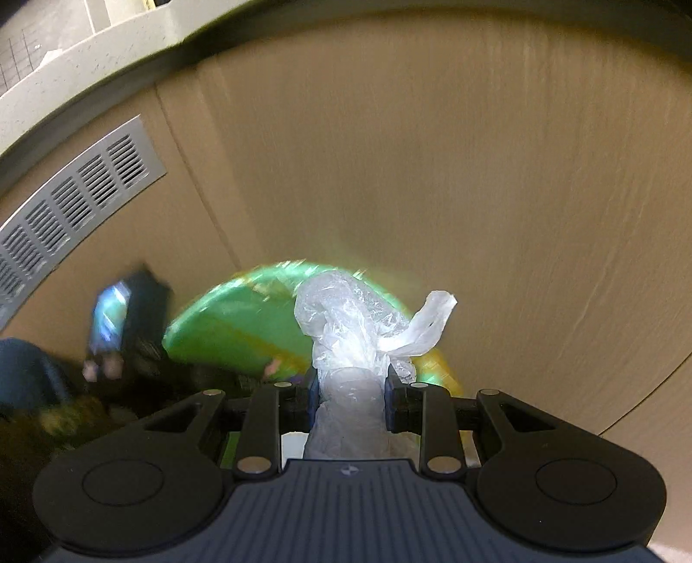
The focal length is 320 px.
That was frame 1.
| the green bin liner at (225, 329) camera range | 37.4 cm |
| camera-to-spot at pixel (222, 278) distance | 41.3 cm |
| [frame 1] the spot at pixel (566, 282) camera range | 19.1 cm |
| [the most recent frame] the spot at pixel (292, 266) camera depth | 33.6 cm |
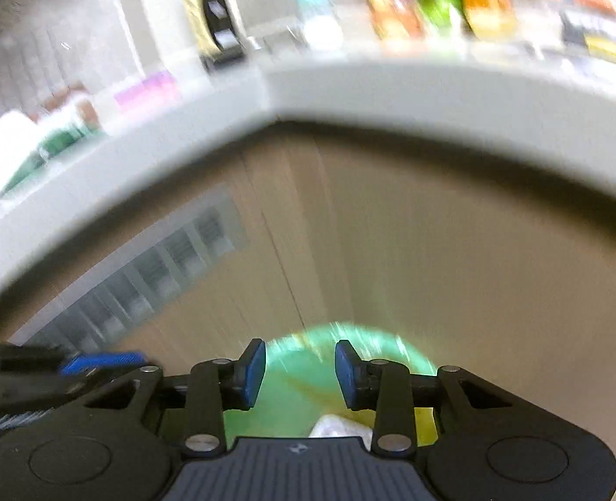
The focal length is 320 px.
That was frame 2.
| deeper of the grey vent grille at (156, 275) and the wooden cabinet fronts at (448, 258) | the grey vent grille |
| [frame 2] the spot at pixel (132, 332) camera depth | 29.8 cm |
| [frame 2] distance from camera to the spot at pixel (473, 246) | 23.0 cm |
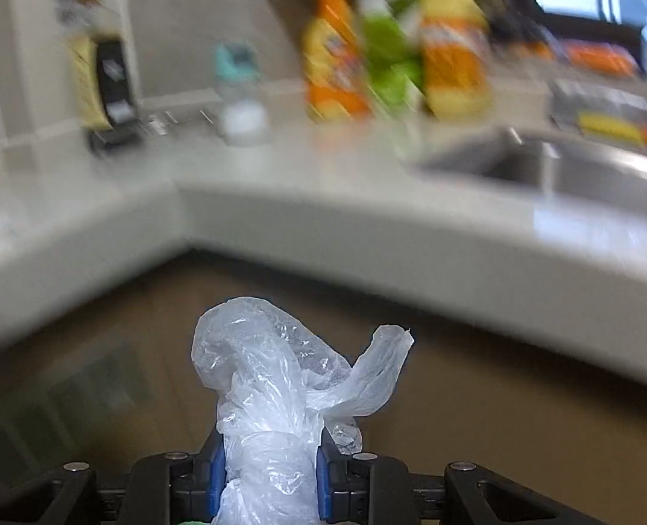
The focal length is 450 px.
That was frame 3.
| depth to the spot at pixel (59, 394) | 29.4 cm |
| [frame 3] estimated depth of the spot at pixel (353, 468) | 9.6 cm |
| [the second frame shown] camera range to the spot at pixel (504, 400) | 6.6 cm |
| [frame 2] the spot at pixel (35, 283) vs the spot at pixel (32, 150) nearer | the spot at pixel (35, 283) |
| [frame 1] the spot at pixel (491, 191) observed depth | 18.5 cm |
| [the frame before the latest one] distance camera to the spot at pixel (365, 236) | 32.8 cm |
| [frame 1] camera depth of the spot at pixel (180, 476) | 4.7 cm |
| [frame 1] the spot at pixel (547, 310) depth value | 21.5 cm |
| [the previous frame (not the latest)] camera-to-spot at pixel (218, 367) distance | 9.7 cm |
